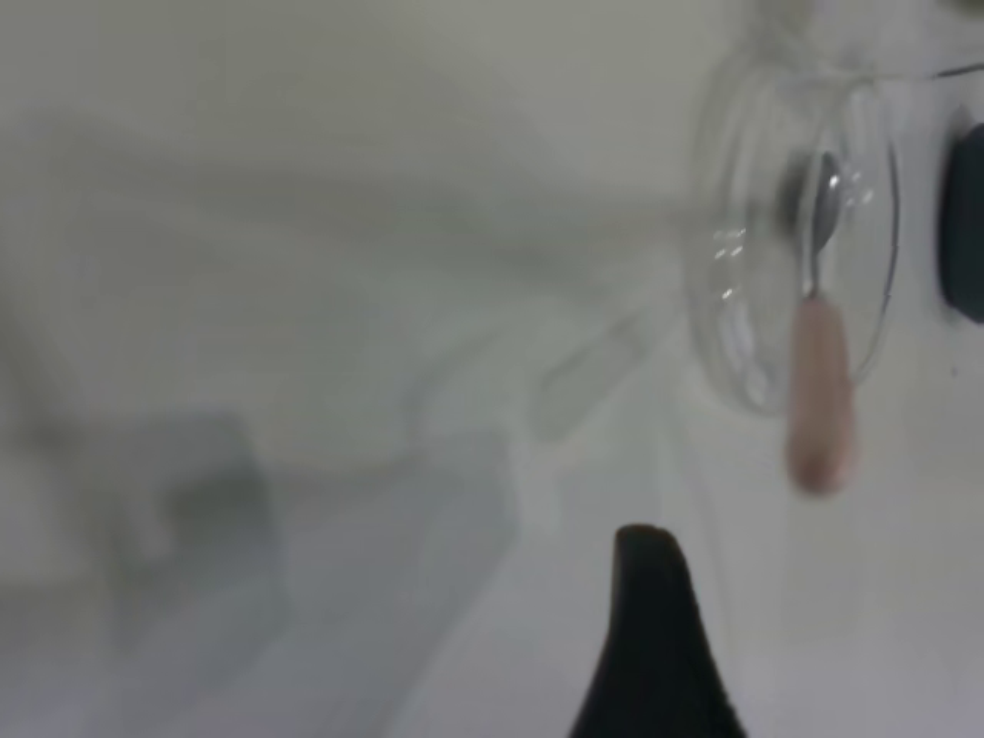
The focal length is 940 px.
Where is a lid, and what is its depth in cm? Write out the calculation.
Position in the image: (777, 122)
Endpoints: (774, 411), (809, 73)
Size in the image = √((809 − 774)² + (411 − 73)²) = 340 px
Physical size ≈ 9.4 cm
Depth = focal length × physical size / size in the image = 940 × 9.4 / 340 = 26.0 cm
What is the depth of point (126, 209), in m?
0.108
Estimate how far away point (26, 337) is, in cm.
10.0
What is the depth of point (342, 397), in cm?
13.6
